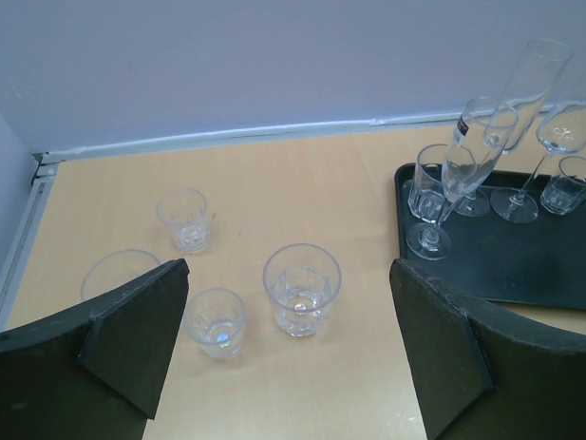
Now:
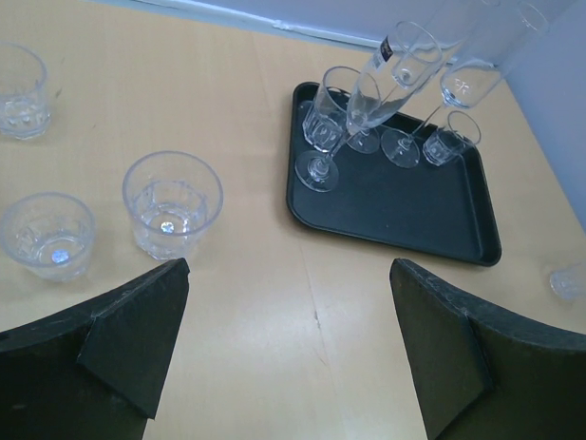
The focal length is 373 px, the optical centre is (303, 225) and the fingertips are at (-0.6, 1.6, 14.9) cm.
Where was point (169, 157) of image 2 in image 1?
[296, 249]
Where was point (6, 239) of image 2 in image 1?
[188, 326]
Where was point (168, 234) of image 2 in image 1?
[301, 312]
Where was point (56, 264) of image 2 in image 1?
[220, 344]
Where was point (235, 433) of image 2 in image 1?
out of view
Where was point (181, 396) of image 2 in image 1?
out of view
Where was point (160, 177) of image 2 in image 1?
[290, 266]
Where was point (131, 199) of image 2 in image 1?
[270, 287]
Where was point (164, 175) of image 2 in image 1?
[293, 264]
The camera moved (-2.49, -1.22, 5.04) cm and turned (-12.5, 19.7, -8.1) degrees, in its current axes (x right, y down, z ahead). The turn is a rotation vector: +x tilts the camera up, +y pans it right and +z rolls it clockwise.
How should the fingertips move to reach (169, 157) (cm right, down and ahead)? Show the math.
Match in image 1: (296, 249)
Lens distortion: small
Corrected for the turn = (296, 249) rotated by (12.5, -19.7, 8.1) degrees = (163, 154)
Disparity in x = 163 - 169 = -6 px, too small to triangulate
Estimated depth ≈ 33.5 cm
Right of the camera = (x - centre x) × depth / focal length = (169 - 303) × 33.5 / 373 = -12.0 cm
Down from the camera = (y - centre y) × depth / focal length = (157 - 225) × 33.5 / 373 = -6.1 cm
From the fingertips = (right, down, depth) - fingertips = (-12.0, -6.1, 33.5) - (-0.6, 1.6, 14.9) = (-11.4, -7.7, 18.6) cm
Between the fingers? no
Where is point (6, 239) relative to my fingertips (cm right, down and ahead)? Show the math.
Match in image 1: (188, 326)
Lens distortion: small
Corrected for the turn = (188, 326) rotated by (12.5, -19.7, 8.1) degrees = (21, 223)
Disparity in y = 223 - 239 = -16 px
Pixels from centre = 223 - 225 = -2 px
Depth = (focal length × move down - pixels from centre × move ahead) / disparity = (373 × (-1.22) - (-2) × 5.04) / (-16) = (-455.06 - (-10.08)) / (-16) = -444.98 / (-16) = 27.8 cm
Right of the camera ≈ -22.5 cm
Down from the camera ≈ 1.0 cm
From the fingertips = (right, down, depth) - fingertips = (-22.5, 1.0, 27.8) - (-0.6, 1.6, 14.9) = (-21.9, -0.6, 12.9) cm
Between the fingers? no
